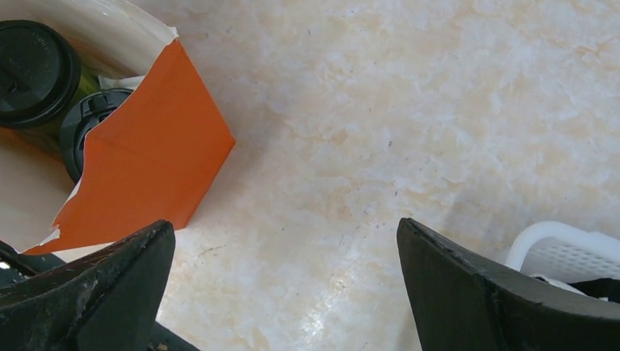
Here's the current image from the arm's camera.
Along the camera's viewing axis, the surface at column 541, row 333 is 6.6 cm out.
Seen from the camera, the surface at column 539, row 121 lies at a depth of 44.6 cm.
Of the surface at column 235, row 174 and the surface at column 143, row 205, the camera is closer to the surface at column 143, row 205.
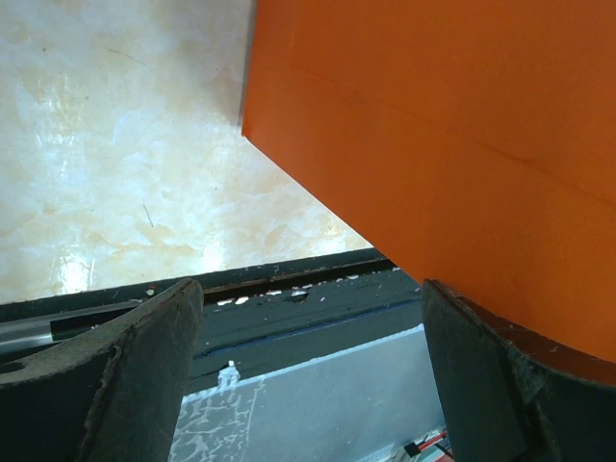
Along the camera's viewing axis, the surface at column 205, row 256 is 32.9 cm out.
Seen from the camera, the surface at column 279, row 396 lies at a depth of 49.4 cm.
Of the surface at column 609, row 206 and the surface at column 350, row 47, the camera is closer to the surface at column 609, row 206.
